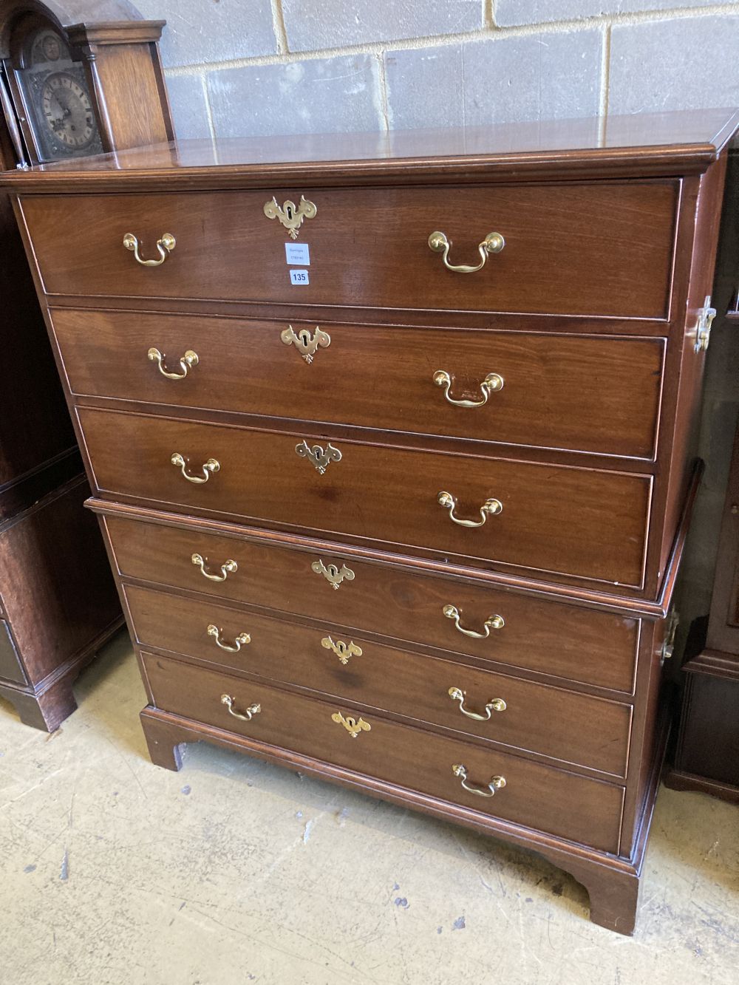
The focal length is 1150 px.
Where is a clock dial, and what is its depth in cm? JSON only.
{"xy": [67, 110], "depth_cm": 243.4}
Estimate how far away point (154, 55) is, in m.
2.472
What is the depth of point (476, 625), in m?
2.068
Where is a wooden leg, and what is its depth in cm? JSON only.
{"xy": [610, 896], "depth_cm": 217.3}
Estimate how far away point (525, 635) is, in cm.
203.0
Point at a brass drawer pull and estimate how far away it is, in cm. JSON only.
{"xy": [483, 249], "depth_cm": 175.4}
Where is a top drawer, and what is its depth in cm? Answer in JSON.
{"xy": [377, 249], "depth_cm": 183.2}
